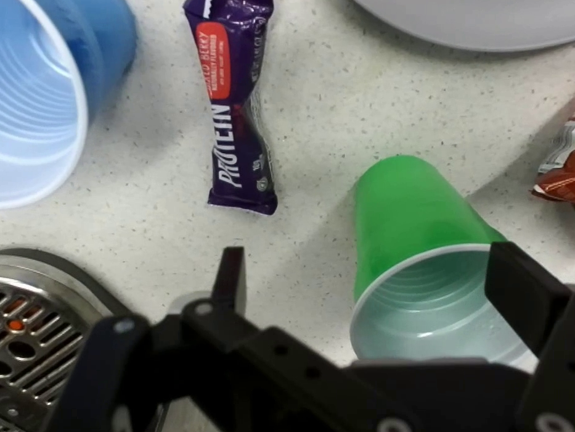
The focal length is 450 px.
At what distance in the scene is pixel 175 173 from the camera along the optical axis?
0.296m

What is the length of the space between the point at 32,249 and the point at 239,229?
0.155 metres

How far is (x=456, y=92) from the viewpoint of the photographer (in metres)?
0.266

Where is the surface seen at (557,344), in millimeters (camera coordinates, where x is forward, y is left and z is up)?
(90, -53, -25)

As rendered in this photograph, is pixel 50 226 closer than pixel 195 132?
No

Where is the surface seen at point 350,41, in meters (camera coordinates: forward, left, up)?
(0.250, -0.035, 0.097)

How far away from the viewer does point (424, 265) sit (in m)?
0.252

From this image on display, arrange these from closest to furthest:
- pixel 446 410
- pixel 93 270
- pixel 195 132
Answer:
pixel 446 410 < pixel 195 132 < pixel 93 270

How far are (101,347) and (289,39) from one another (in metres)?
0.202

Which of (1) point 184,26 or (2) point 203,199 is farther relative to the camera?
(2) point 203,199

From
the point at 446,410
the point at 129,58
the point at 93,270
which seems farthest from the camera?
the point at 93,270

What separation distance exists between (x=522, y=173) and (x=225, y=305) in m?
0.254

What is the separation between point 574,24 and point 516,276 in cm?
16.8

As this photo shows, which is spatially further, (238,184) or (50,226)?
(50,226)

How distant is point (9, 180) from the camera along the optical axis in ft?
0.590

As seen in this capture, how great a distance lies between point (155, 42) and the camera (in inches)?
9.84

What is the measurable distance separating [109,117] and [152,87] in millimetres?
35

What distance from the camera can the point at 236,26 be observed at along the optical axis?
8.51 inches

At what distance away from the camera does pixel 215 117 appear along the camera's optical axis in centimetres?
24.0

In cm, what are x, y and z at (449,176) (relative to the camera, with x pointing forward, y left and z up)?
(29.8, -10.7, 2.6)

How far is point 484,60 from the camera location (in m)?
0.256

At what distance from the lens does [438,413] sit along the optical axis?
3.19 inches

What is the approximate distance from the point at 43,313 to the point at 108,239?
0.064 metres
